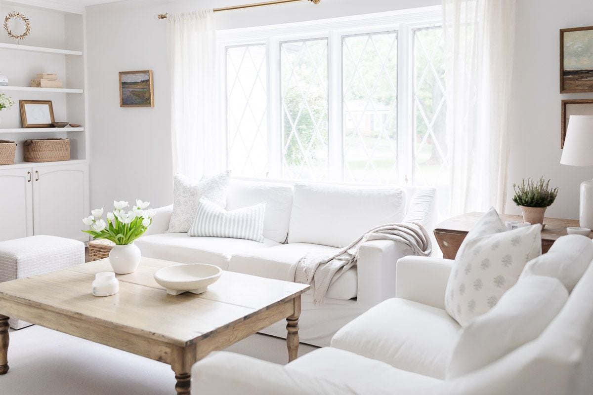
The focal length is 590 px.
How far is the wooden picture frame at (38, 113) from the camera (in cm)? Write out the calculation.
Opposite edges: (20, 113), (53, 113)
Actual span ≈ 32.8 cm
Span in pixels = 53 - 20 = 33 px
Depth = focal length · actual span / span in pixels = 590 · 32.8 / 33 = 586.4 cm
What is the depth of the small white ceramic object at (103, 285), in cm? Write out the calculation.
Opposite edges: (91, 284), (118, 284)
Actual span ≈ 12.7 cm
Span in pixels = 118 - 91 = 27 px
Depth = focal length · actual span / span in pixels = 590 · 12.7 / 27 = 277.5 cm
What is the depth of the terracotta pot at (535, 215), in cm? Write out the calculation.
Opposite edges: (520, 208), (546, 208)
Actual span ≈ 14.2 cm
Span in pixels = 546 - 520 = 26 px
Depth = focal length · actual span / span in pixels = 590 · 14.2 / 26 = 322.2 cm
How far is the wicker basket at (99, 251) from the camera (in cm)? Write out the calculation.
Opposite edges: (87, 246), (114, 246)
Actual span ≈ 20.1 cm
Span in pixels = 114 - 87 = 27 px
Depth = focal length · actual span / span in pixels = 590 · 20.1 / 27 = 439.2 cm
